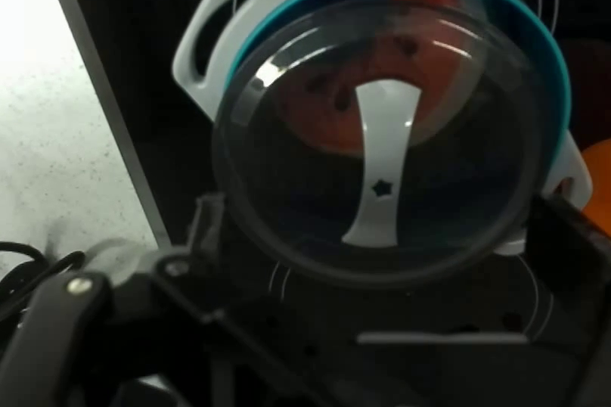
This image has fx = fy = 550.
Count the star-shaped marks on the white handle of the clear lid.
One star
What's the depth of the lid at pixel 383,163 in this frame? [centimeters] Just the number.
17
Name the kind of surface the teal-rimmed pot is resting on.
A black stovetop
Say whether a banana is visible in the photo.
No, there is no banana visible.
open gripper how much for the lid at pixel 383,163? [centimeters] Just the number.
10
